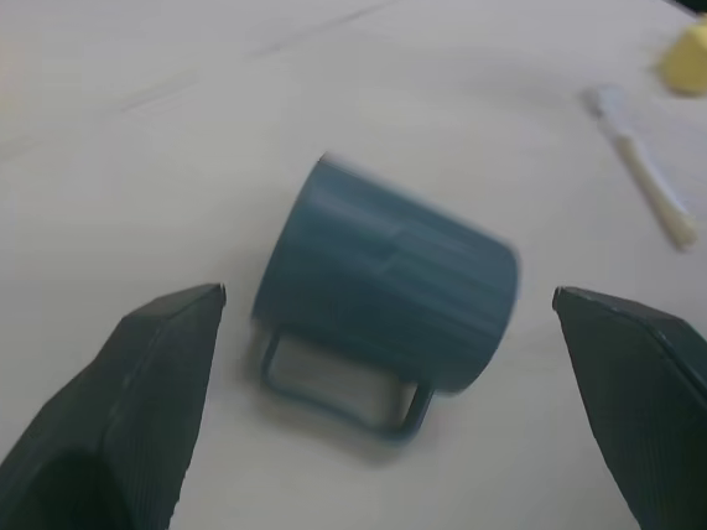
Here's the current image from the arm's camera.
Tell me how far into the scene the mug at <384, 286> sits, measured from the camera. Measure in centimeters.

About 17.0 cm.

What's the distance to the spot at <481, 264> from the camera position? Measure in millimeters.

About 179 mm.

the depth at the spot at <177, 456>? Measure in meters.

About 0.074 m.

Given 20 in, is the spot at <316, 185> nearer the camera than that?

Yes.

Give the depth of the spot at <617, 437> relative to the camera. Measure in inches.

About 3.0 in.

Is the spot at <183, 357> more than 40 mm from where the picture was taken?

Yes.

